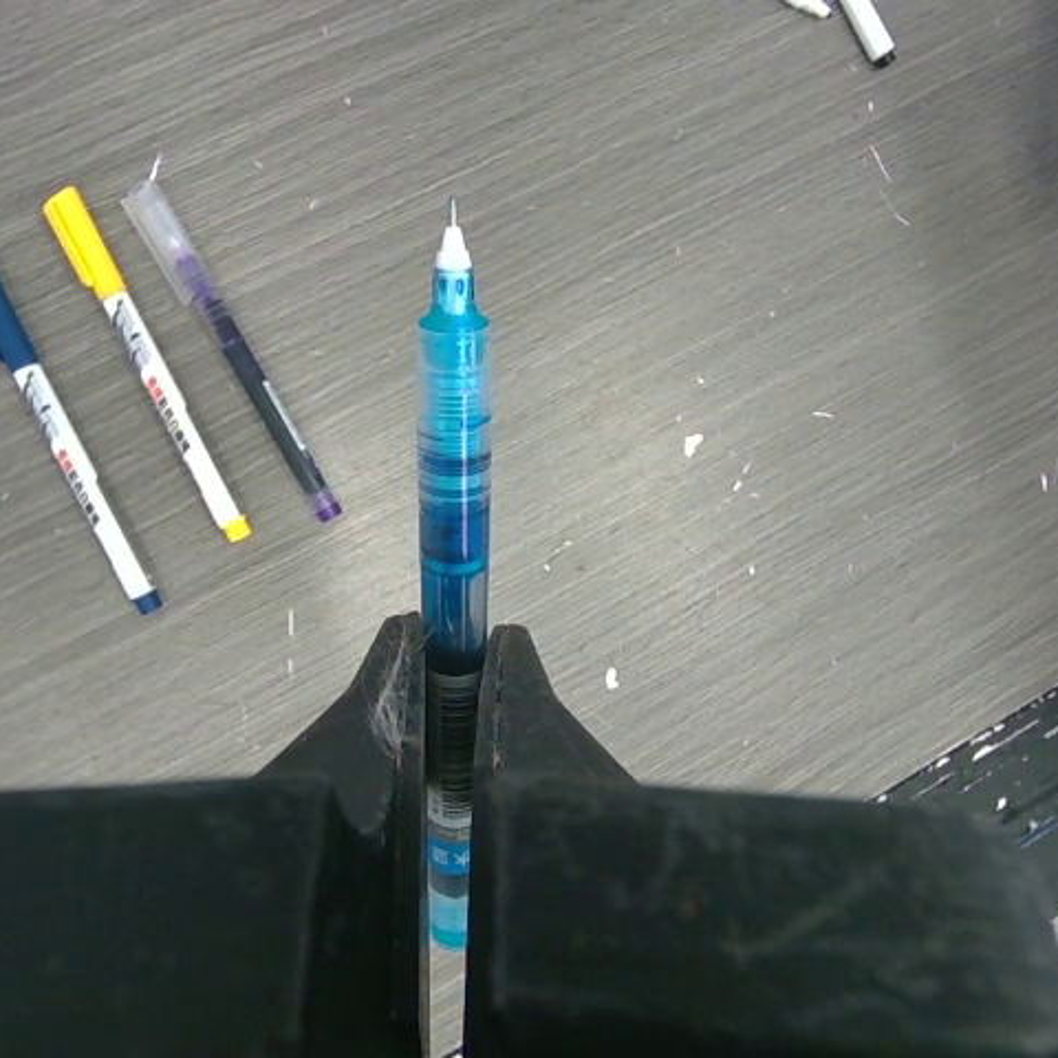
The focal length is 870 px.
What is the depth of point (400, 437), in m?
0.346
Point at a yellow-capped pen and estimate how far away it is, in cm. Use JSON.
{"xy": [67, 210], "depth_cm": 30.4}
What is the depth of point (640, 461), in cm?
36.8
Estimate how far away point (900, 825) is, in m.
0.037
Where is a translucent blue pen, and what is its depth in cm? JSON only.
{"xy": [452, 428], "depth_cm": 11.1}
